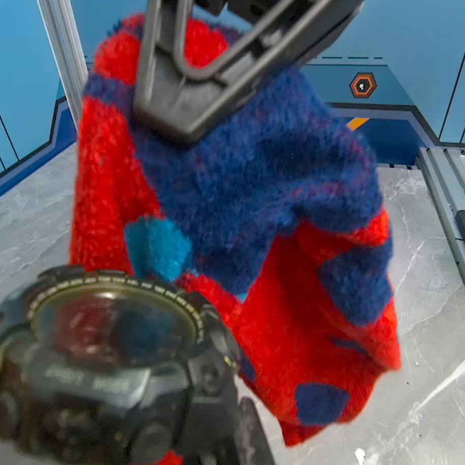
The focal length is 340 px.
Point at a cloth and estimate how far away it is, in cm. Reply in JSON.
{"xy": [251, 217], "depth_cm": 9.3}
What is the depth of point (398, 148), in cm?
68.3
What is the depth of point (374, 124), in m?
0.67
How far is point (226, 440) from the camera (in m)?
0.07
